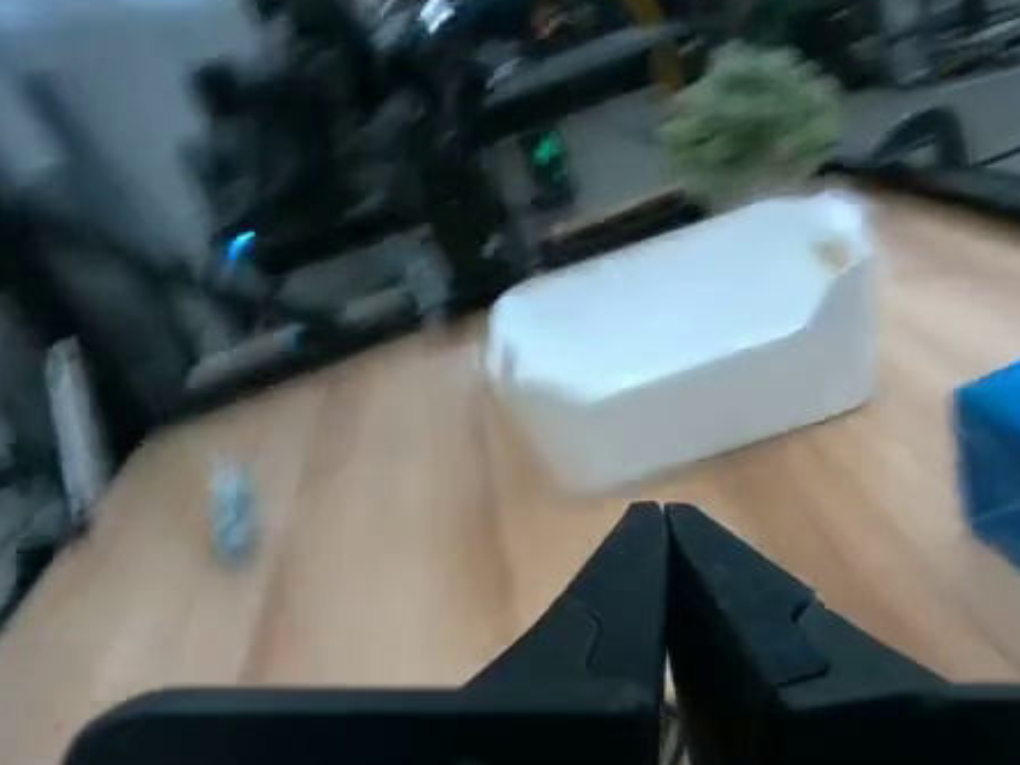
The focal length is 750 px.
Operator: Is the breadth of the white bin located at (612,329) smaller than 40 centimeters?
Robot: Yes.
